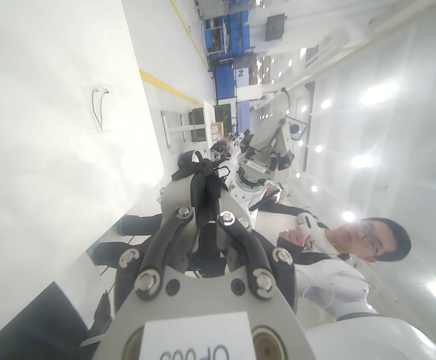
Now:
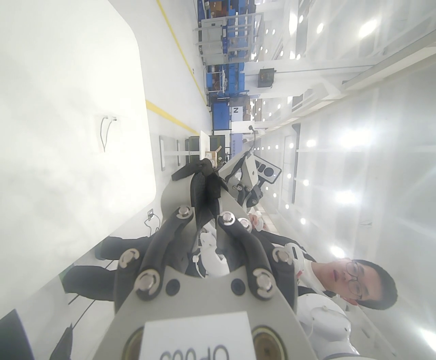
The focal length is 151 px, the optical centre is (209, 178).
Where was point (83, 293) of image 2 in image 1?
[112, 265]
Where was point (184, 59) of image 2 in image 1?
[177, 15]
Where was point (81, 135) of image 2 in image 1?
[72, 112]
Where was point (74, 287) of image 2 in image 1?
[102, 261]
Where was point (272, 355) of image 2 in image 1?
on the gripper
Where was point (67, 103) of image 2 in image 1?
[47, 74]
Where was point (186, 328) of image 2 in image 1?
on the gripper
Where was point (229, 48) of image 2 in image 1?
out of view
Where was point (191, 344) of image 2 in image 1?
on the gripper
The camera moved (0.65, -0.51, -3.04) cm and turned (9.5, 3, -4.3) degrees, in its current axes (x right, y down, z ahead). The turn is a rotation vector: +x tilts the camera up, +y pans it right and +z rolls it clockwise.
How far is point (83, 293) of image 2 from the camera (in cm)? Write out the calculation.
In image 1: (112, 265)
Lens distortion: small
With the camera's turn undone = (112, 265) rotated by (-9.5, -3, 4.3) degrees = (79, 297)
Disparity in x = 79 − 83 = -4 px, too small to triangulate
Estimated depth ≈ 83.1 cm
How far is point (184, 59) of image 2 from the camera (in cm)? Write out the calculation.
In image 1: (177, 15)
Lens distortion: small
With the camera's turn undone = (177, 15) rotated by (-9.5, -3, 4.3) degrees = (184, 58)
Disparity in y = 58 − 59 = -1 px, too small to triangulate
Estimated depth ≈ 315.6 cm
